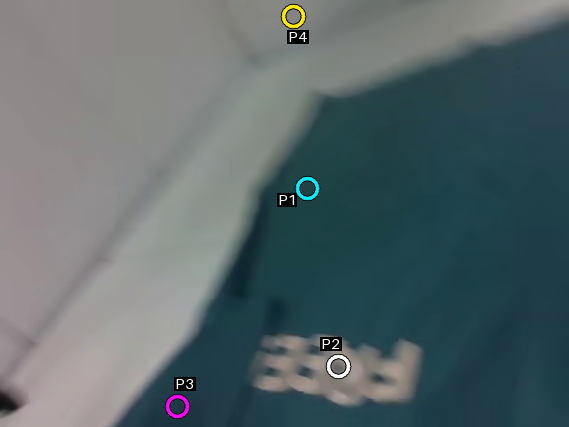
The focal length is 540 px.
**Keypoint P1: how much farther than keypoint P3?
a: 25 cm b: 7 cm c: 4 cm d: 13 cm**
d: 13 cm

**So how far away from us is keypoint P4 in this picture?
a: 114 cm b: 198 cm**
a: 114 cm

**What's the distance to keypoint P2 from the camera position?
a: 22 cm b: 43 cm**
b: 43 cm

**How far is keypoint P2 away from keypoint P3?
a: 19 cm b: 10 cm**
a: 19 cm

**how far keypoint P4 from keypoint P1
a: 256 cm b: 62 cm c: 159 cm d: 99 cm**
b: 62 cm

